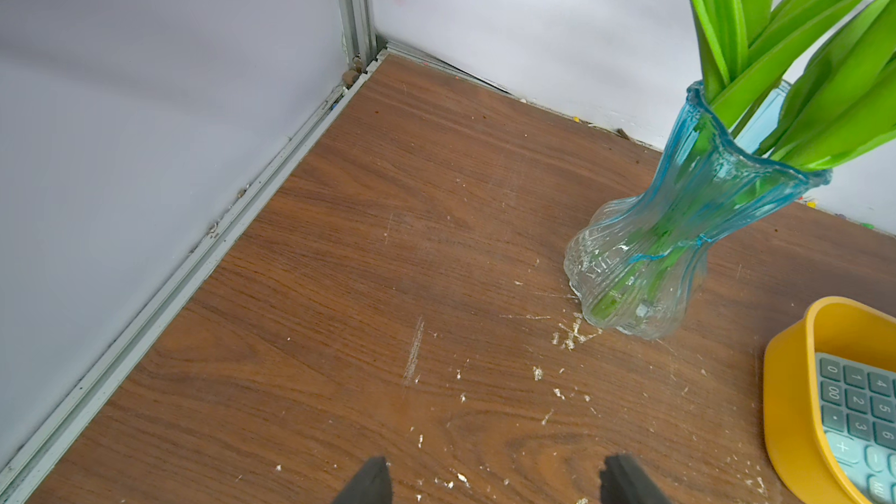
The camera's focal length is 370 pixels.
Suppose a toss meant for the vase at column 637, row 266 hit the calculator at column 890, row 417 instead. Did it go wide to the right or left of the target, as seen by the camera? Right
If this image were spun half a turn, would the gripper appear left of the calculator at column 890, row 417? No
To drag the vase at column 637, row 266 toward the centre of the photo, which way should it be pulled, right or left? Left
